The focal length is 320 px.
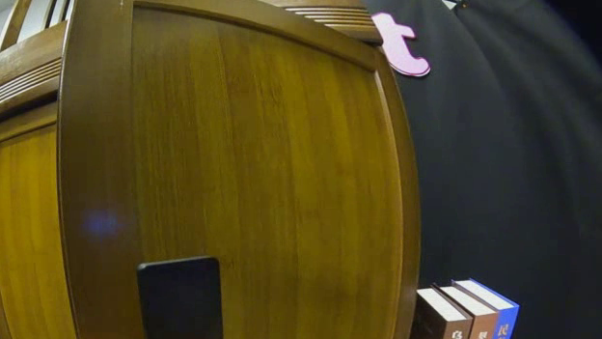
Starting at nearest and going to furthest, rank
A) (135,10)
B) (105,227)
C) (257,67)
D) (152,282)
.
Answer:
1. (152,282)
2. (105,227)
3. (135,10)
4. (257,67)

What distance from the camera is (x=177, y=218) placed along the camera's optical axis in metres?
0.135

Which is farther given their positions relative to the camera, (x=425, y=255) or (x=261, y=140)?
(x=425, y=255)

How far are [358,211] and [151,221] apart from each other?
144mm

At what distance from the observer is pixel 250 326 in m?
0.152

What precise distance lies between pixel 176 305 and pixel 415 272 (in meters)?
0.212

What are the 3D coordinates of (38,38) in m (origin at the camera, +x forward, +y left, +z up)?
(0.263, 0.299, 0.229)

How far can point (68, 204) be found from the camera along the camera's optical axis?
99 millimetres

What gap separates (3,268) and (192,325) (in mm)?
333

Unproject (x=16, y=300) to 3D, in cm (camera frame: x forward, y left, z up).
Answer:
(21.0, 32.1, -16.2)

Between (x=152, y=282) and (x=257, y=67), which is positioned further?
(x=257, y=67)

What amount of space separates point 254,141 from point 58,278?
261mm

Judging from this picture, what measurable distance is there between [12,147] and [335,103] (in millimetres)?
344

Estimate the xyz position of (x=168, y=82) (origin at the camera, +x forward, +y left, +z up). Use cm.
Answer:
(14.6, 6.4, 5.5)

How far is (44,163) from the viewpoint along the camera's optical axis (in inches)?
9.44

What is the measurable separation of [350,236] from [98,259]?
162mm

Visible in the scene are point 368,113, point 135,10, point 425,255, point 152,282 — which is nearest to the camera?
point 152,282

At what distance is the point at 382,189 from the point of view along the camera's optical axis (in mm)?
236

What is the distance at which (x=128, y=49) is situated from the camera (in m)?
0.134

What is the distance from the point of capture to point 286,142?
0.616ft

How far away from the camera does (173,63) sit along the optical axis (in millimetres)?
151

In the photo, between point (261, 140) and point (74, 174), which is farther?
point (261, 140)

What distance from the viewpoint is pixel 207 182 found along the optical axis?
15.2cm
